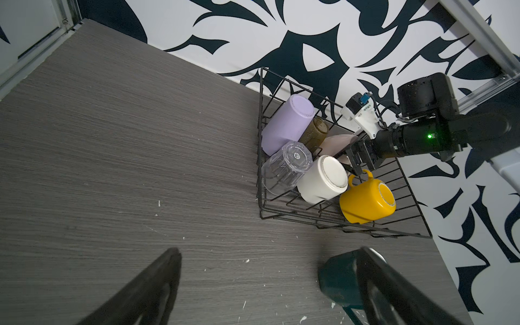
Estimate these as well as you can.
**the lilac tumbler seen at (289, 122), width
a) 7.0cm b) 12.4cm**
a) 7.0cm

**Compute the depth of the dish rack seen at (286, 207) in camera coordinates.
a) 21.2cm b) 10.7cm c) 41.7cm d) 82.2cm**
c) 41.7cm

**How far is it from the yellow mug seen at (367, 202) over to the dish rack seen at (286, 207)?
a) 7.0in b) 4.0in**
a) 7.0in

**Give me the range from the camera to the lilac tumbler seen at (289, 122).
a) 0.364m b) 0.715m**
a) 0.364m

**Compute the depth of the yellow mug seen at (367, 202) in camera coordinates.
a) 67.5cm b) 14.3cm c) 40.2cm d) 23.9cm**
c) 40.2cm

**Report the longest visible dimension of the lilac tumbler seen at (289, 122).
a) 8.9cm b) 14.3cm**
b) 14.3cm

